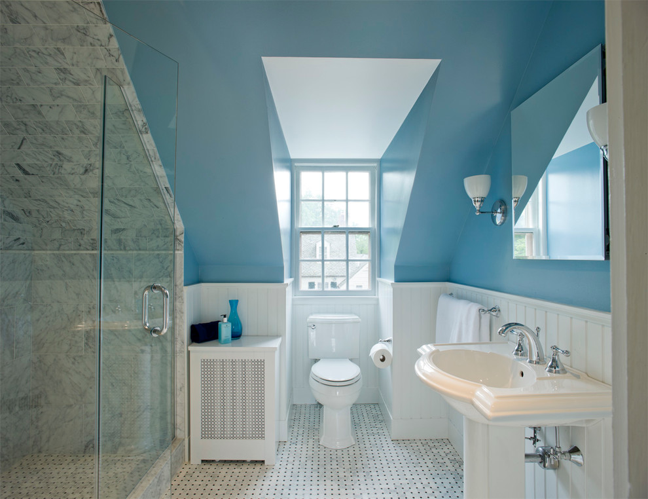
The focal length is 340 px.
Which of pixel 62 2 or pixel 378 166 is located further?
pixel 378 166

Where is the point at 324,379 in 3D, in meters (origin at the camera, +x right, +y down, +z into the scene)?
(0.01, 0.86, 2.23)

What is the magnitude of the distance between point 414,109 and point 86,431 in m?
2.48

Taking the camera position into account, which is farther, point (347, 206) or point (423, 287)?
point (347, 206)

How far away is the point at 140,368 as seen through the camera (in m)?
1.48

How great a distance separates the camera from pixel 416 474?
195 cm

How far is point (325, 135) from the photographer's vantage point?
2463mm

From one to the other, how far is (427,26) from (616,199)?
1466 millimetres

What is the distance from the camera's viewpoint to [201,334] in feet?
7.25

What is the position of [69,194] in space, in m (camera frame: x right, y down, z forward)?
(-1.33, -0.29, 1.75)

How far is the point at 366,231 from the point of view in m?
3.09

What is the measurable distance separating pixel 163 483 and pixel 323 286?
182 centimetres

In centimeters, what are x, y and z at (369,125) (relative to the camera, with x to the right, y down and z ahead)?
(31, -84, 229)

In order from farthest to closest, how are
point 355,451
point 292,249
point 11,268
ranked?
point 292,249 > point 355,451 > point 11,268

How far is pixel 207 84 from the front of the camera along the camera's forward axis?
5.44ft

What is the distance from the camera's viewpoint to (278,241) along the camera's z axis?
2387mm

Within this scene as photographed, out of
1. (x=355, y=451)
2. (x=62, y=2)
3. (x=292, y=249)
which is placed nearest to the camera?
(x=62, y=2)

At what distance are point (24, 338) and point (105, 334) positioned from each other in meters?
0.97

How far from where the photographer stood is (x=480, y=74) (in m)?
1.62

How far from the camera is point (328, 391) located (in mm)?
2209

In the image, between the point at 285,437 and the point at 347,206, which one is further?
the point at 347,206

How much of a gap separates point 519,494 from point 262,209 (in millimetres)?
1873

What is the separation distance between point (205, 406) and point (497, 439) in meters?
1.68
